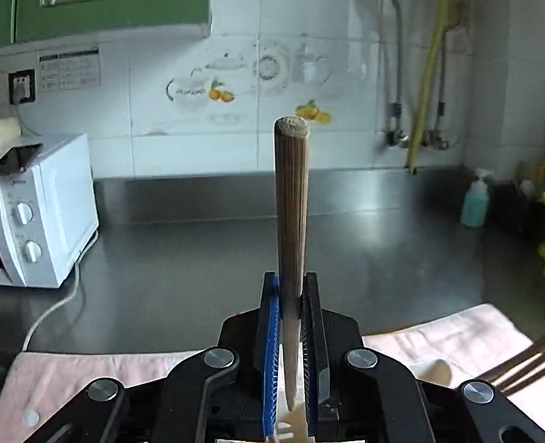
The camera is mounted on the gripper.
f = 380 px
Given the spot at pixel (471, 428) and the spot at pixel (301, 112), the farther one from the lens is the spot at pixel (301, 112).
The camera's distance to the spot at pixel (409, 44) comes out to 918 millimetres.
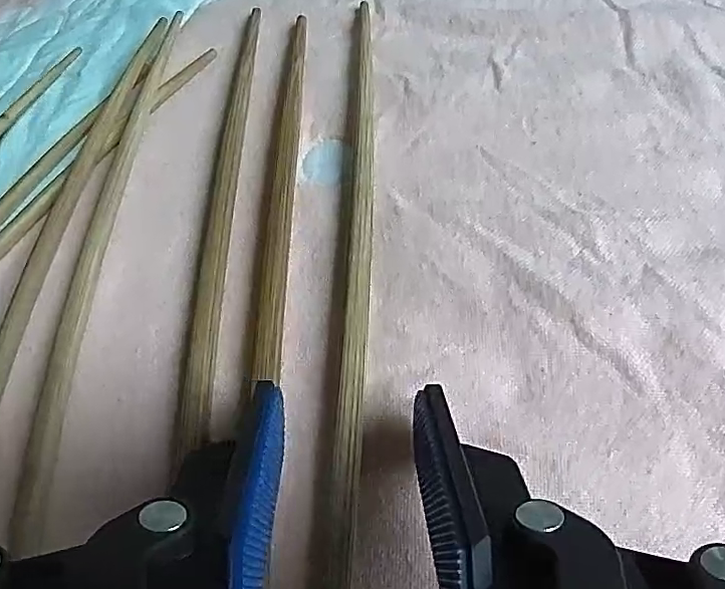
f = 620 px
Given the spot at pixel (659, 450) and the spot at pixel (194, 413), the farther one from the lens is the spot at pixel (194, 413).
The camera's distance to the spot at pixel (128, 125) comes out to 219 millimetres.
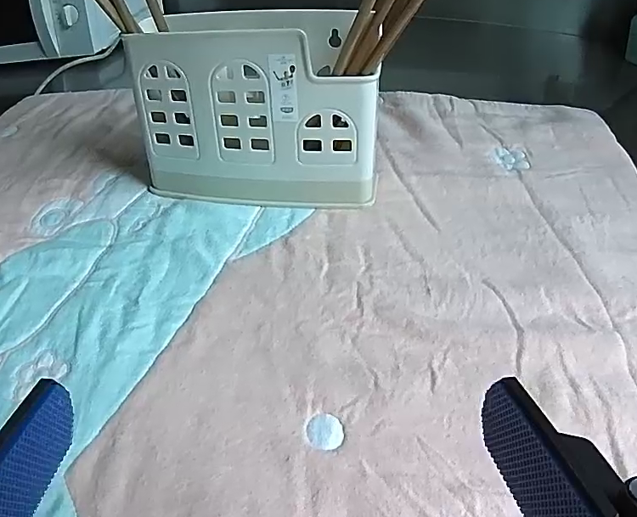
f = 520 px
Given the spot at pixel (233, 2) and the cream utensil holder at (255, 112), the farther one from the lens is the spot at pixel (233, 2).
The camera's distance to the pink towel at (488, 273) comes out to 350 millimetres.
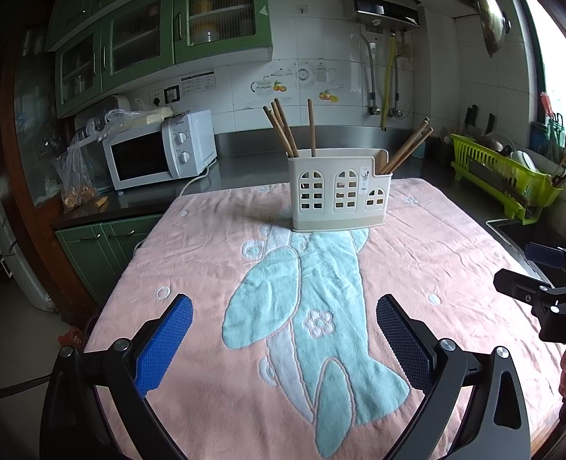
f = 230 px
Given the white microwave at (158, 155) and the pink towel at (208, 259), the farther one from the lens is the white microwave.
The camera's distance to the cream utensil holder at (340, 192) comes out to 392 millimetres.
